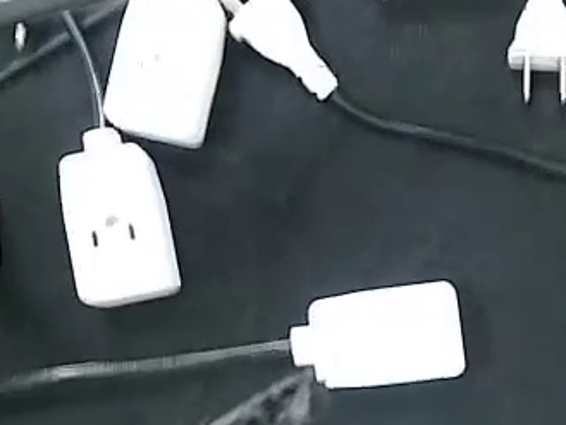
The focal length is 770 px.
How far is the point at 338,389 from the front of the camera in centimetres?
26.5

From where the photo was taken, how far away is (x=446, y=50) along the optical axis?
10.94 inches

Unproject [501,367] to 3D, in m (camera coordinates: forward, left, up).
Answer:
(0.260, -0.075, -0.054)

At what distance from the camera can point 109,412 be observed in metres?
0.28

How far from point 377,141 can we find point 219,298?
0.08 m

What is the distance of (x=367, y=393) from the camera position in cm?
26.4

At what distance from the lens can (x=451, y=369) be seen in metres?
0.25

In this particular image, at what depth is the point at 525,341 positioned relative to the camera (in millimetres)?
260

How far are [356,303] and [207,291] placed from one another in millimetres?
54

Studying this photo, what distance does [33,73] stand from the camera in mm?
297

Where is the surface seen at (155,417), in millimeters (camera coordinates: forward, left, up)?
(272, 44, -71)

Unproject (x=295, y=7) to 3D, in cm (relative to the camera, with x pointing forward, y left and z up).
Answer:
(28.6, -0.5, 7.2)

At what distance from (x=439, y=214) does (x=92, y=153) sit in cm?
11.8

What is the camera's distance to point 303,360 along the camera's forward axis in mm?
263

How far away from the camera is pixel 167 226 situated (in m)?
0.28

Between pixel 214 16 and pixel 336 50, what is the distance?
43 millimetres

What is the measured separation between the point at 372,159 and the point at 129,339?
10.5cm

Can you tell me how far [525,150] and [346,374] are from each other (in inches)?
3.98
